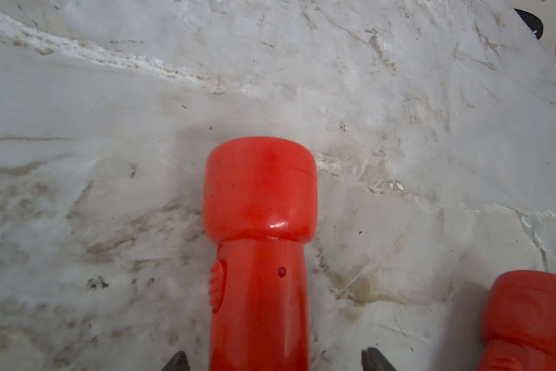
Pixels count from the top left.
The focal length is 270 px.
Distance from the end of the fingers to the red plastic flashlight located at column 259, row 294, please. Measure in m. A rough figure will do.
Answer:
0.03
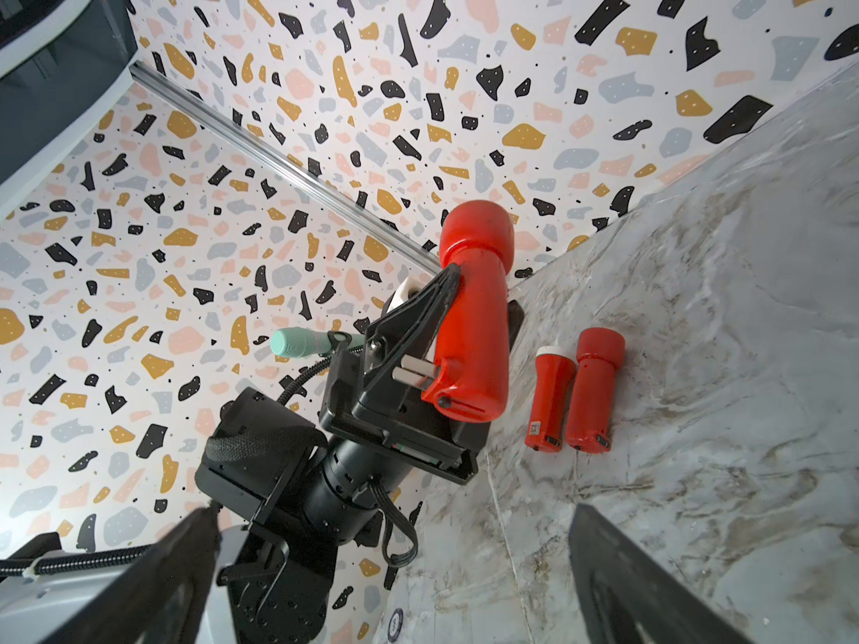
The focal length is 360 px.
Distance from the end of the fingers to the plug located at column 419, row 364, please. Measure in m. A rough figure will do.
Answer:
0.09
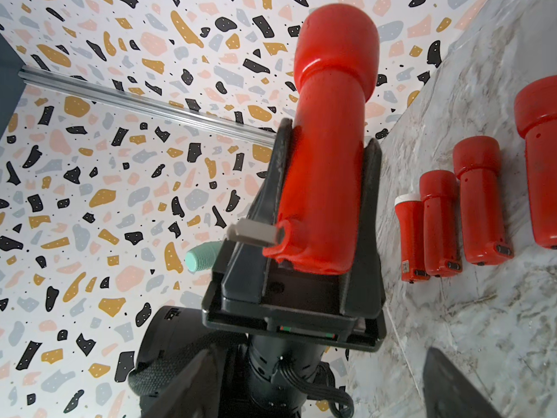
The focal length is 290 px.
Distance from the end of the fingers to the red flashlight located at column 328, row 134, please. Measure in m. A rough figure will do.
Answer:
0.08
